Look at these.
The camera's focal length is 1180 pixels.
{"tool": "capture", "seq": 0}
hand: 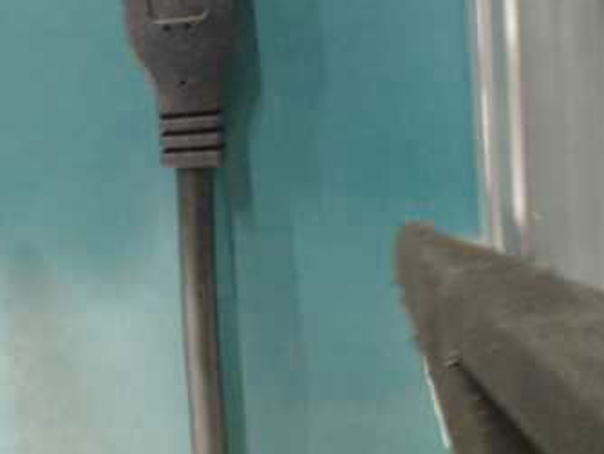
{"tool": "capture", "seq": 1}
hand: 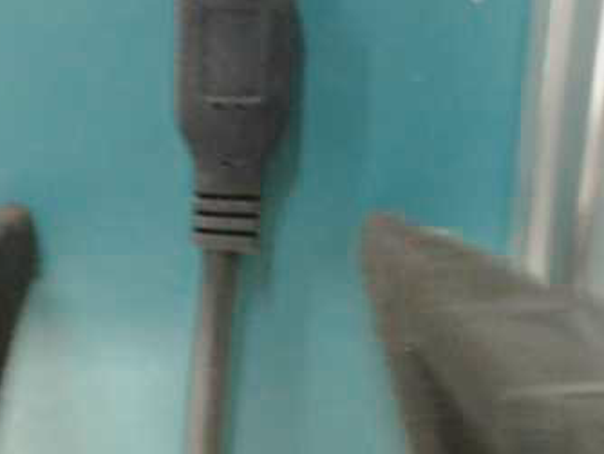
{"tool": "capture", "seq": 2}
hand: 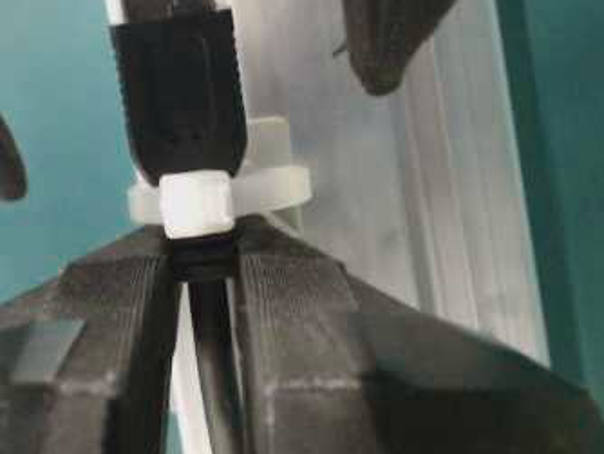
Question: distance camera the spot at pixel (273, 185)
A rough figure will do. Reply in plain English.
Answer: Roughly 16 centimeters.

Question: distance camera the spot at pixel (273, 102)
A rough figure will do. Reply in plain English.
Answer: About 19 centimeters.

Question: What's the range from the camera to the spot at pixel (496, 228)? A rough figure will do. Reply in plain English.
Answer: Looks like 19 centimeters.

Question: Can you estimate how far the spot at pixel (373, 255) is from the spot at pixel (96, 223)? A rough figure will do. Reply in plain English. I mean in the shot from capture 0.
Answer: Best guess: 4 centimeters.

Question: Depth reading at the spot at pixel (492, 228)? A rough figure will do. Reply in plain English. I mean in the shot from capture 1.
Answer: It's 17 centimeters away.

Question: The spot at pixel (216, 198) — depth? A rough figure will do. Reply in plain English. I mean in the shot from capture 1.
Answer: About 16 centimeters.

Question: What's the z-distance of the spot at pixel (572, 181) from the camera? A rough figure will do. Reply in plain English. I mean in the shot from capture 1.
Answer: It's roughly 14 centimeters from the lens.

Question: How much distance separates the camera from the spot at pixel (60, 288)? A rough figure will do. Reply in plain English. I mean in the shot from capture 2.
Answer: Maybe 12 centimeters.

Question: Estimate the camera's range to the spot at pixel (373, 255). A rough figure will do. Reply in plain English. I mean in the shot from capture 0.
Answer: Roughly 18 centimeters from the viewpoint.

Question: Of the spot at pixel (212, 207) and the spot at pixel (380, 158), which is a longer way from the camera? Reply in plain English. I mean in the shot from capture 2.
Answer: I'd go with the spot at pixel (380, 158).

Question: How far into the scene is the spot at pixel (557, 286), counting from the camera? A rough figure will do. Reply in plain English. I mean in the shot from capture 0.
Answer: Its depth is about 12 centimeters.

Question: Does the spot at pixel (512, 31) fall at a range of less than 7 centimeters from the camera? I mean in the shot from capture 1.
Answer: No.

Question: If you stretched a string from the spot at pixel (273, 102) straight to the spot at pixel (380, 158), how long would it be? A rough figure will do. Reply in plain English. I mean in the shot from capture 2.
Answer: Roughly 2 centimeters in a straight line.

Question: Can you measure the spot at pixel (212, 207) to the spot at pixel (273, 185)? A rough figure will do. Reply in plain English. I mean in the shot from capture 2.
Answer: roughly 2 centimeters

